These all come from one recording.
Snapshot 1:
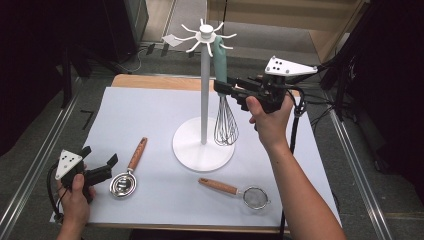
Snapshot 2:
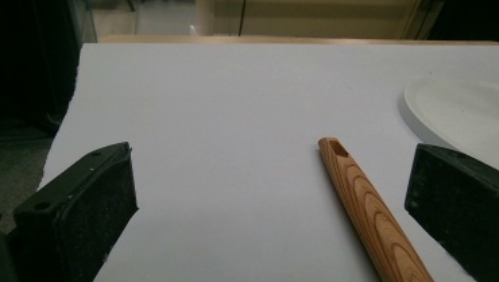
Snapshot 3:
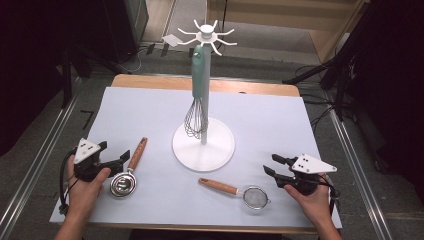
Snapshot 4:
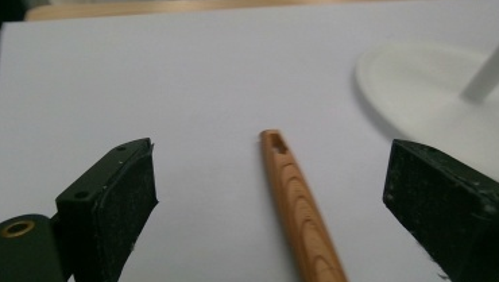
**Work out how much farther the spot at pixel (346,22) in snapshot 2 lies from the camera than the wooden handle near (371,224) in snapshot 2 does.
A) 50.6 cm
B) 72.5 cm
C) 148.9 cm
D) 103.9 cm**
C

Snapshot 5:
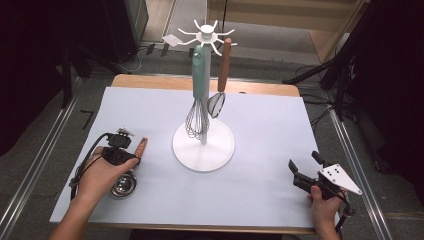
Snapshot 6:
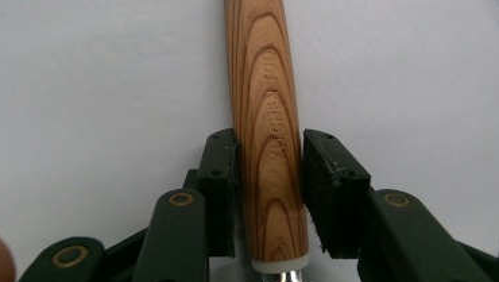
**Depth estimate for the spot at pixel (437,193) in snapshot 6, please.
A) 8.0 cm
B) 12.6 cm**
B

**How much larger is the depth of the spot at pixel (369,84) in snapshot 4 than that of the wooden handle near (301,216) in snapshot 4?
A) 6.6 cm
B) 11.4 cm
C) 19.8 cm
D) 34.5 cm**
B

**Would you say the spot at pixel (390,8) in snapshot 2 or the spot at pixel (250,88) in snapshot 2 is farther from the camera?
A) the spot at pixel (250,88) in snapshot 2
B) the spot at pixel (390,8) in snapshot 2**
B

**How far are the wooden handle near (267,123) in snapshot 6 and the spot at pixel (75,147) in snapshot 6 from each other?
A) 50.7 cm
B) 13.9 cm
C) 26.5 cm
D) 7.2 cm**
D

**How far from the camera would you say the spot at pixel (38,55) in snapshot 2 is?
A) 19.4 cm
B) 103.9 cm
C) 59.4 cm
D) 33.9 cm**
B

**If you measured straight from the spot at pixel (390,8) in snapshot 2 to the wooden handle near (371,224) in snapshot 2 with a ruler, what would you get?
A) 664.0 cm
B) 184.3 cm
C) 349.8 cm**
B

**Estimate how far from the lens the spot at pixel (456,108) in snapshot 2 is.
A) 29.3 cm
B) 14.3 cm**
A

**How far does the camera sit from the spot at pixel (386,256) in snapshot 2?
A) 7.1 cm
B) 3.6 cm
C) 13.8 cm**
C

